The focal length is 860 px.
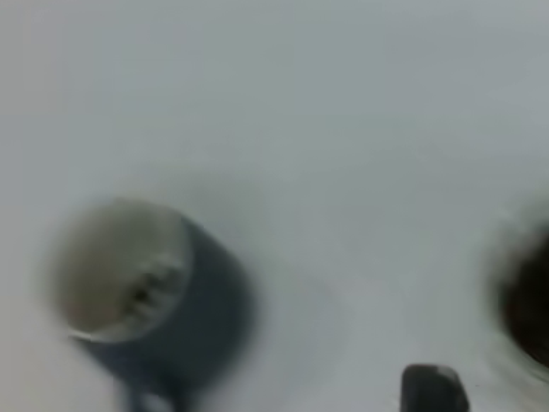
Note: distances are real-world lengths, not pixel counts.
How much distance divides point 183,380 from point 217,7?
263mm

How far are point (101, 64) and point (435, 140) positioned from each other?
25.2 cm

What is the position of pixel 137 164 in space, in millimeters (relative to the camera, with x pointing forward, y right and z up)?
(556, -88, 27)

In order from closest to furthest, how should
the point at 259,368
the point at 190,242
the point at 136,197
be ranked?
the point at 190,242 → the point at 259,368 → the point at 136,197

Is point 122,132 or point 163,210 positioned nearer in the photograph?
point 163,210

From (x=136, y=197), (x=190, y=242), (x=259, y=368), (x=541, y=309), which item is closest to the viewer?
(x=541, y=309)

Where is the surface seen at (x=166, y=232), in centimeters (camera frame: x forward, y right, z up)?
(45.6, -5.7, -1.4)

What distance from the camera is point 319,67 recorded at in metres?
0.54

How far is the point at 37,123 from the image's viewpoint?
0.60m

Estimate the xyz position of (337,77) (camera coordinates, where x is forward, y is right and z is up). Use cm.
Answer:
(52.8, 3.9, 8.0)

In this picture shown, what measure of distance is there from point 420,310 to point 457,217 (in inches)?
2.17

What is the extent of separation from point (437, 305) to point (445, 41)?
0.16m

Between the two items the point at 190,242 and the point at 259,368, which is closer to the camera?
the point at 190,242

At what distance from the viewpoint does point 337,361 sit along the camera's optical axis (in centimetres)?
45.6

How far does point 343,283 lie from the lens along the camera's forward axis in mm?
472

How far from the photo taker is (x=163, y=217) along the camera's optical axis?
442mm

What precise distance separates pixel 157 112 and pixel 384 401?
246mm

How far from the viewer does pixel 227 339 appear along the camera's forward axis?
1.510ft

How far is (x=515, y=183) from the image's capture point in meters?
0.46

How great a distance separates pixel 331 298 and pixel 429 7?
19.1cm

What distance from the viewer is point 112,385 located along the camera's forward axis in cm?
49.8

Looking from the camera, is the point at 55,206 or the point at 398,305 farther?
the point at 55,206

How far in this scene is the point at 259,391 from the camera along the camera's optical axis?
0.46 metres
